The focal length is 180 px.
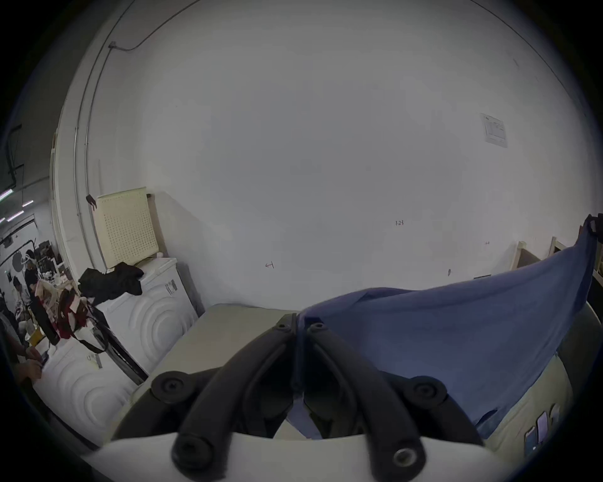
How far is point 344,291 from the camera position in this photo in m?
0.886

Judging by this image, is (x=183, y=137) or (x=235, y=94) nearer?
(x=235, y=94)

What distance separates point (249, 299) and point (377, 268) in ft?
2.504

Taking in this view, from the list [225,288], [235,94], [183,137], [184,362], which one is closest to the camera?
[184,362]

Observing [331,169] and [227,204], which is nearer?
[331,169]

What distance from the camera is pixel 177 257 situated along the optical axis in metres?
1.055

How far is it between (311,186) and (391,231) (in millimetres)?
410

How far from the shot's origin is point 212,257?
0.982 metres

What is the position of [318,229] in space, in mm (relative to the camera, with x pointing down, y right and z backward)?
(-54, 75, -807)

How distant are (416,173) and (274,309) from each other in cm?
102.0

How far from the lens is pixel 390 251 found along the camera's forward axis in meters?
0.772

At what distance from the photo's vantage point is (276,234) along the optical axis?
85.4 cm

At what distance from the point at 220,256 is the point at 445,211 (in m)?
1.218

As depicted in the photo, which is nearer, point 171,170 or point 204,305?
point 171,170

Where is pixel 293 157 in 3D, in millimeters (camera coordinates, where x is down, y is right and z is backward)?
(-368, -38, -717)

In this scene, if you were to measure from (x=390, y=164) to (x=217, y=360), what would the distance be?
3.705ft

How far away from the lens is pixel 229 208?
2.806ft

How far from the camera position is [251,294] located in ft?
3.329

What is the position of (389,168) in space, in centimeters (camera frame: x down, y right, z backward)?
(-31.1, 37.0, -65.5)

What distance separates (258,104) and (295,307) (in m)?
1.077

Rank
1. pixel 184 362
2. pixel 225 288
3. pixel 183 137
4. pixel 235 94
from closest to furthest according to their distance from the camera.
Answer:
pixel 184 362 → pixel 235 94 → pixel 183 137 → pixel 225 288

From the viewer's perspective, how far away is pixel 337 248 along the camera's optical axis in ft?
2.678

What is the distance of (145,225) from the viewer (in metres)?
0.858
